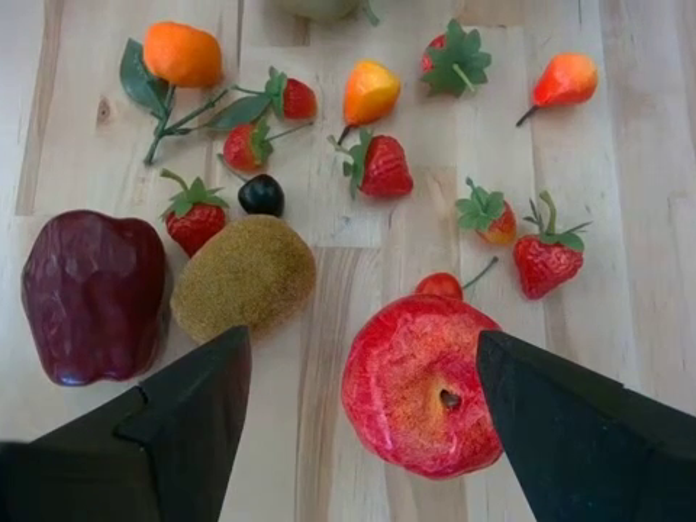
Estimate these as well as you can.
How far is the big red fruit at (419, 384) from me, looking through this camera? Answer in m.
0.185 meters.

How far does the spot at (682, 118) lie from the point of view of this shot? Answer in m.
0.279 meters.

The big red fruit at (419, 384) from the spot at (682, 118), distance? Answer in m.
0.230 meters.

